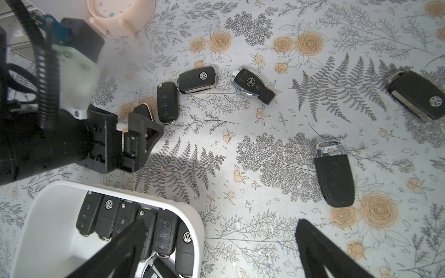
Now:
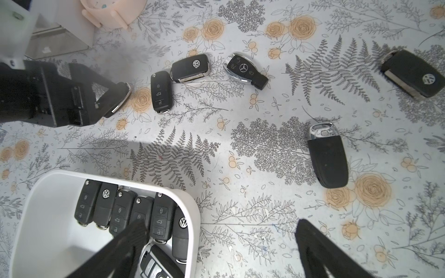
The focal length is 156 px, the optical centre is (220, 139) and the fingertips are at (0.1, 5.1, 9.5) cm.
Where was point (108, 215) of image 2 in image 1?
[110, 226]
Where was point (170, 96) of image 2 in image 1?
[175, 107]
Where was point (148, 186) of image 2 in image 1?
[151, 200]
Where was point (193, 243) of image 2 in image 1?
[199, 261]
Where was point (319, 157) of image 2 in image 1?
[325, 175]
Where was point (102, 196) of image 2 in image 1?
[104, 207]
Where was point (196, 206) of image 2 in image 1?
[200, 220]
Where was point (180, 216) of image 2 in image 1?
[184, 230]
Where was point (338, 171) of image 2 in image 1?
[345, 190]
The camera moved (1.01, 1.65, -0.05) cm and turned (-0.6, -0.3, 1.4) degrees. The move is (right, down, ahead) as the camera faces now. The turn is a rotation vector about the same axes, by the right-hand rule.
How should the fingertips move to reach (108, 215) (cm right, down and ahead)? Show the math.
Match in image 1: (110, 226)
Lens distortion: small
Corrected for the turn = (110, 226) rotated by (0.6, 0.3, -1.4) degrees = (114, 226)
Disparity in y = 226 − 215 = 11 px
Pixels from centre = 226 − 139 = 87 px
Depth = (focal length × move down − pixels from centre × move ahead) ÷ disparity = (156 × 1.65 − 87 × (-0.05)) ÷ 11 = (257.4 − (-4.35)) ÷ 11 = 261.75 ÷ 11 = 23.8 cm
Right of the camera ≈ -17.1 cm
Down from the camera ≈ 10.8 cm
Offset = (right, down, depth) − fingertips = (-17.1, 10.8, 23.8) − (0.1, 5.1, 9.5) = (-17.2, 5.7, 14.3) cm
Would closing now pinch that exact spot? no
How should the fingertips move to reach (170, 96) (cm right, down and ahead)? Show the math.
Match in image 1: (175, 107)
Lens distortion: small
Corrected for the turn = (175, 107) rotated by (0.6, 0.3, -1.4) degrees = (175, 106)
Disparity in y = 106 − 96 = 10 px
Pixels from centre = 106 − 139 = -33 px
Depth = (focal length × move down − pixels from centre × move ahead) ÷ disparity = (156 × 1.65 − (-33) × (-0.05)) ÷ 10 = (257.4 − 1.65) ÷ 10 = 255.75 ÷ 10 = 25.6 cm
Right of the camera ≈ -8.2 cm
Down from the camera ≈ -6.4 cm
Offset = (right, down, depth) − fingertips = (-8.2, -6.4, 25.6) − (0.1, 5.1, 9.5) = (-8.3, -11.5, 16.1) cm
Would closing now pinch that exact spot? no
